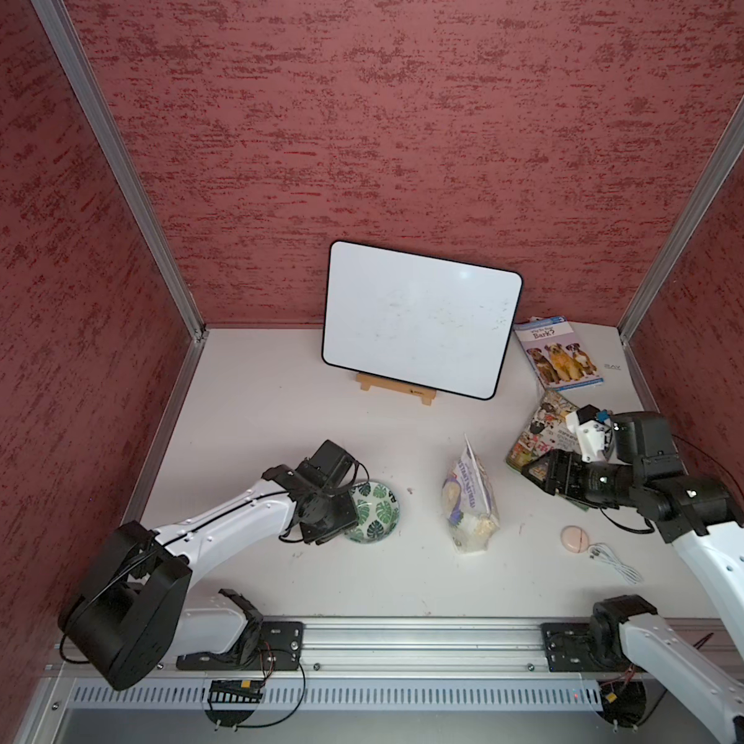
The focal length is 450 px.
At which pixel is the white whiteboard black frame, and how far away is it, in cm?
(439, 327), 97.5 cm
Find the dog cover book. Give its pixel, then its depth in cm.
(561, 362), 113.1 cm
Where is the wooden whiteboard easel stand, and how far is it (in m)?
(428, 397), 1.051 m
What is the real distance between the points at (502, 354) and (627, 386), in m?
0.390
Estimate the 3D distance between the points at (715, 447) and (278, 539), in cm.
88.7
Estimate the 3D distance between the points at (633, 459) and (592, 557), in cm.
37.0
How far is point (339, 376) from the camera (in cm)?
109.5
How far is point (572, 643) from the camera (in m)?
0.753
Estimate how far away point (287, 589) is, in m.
0.814
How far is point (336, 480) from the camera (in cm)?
71.7
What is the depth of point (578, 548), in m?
0.848
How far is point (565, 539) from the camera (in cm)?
86.2
